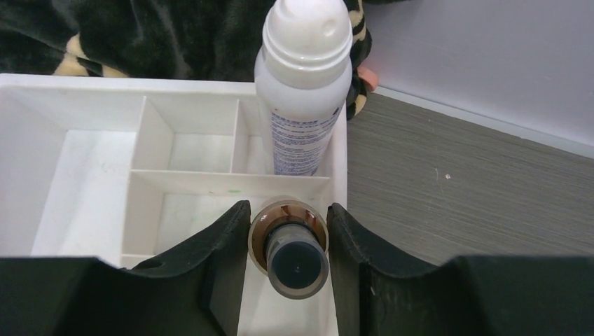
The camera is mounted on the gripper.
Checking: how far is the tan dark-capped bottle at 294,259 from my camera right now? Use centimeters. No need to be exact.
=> About 10 centimeters from the camera.
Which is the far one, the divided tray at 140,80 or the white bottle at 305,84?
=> I think the divided tray.
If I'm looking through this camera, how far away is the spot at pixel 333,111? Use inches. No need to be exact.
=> I'd say 5 inches.
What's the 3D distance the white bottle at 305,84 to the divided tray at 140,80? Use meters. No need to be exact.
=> Close to 0.14 meters.
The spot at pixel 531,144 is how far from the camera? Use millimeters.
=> Looks like 480 millimeters.
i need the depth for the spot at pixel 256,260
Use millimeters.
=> Around 130 millimeters.
